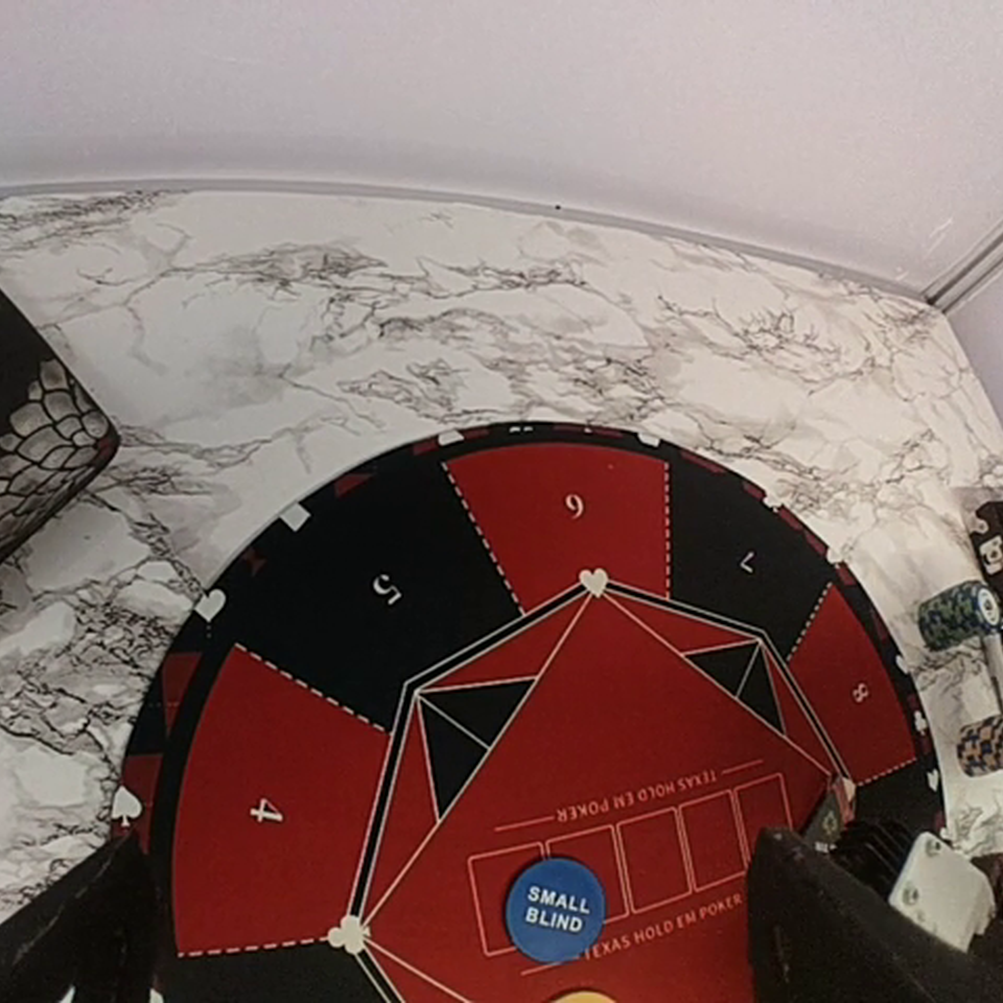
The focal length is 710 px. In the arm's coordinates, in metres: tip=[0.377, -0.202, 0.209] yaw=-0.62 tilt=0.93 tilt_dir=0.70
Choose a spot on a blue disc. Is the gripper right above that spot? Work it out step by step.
Blue disc: pixel (558, 903)
Spot straight below the gripper: (304, 852)
Gap right in the picture ≈ 0.111 m
Gap up in the picture ≈ -0.025 m
Picture right, in the arm's axes = (cos(yaw), sin(yaw)) = (cos(-0.62), sin(-0.62)) = (0.814, -0.581)
Picture up, in the arm's axes = (-sin(yaw), cos(yaw)) = (0.581, 0.814)
Move = gap right · picture right + gap up · picture up = 0.111 · (0.814, -0.581) + (-0.025) · (0.581, 0.814) = (0.076, -0.085) m
New position = tip + move = (0.377, -0.202) + (0.076, -0.085) = (0.453, -0.287) m
Length of the move = √(0.076² + (-0.085)²) = 0.114 m
Lined up (within 0.02 m)? 0.114 ≥ 0.02, so no
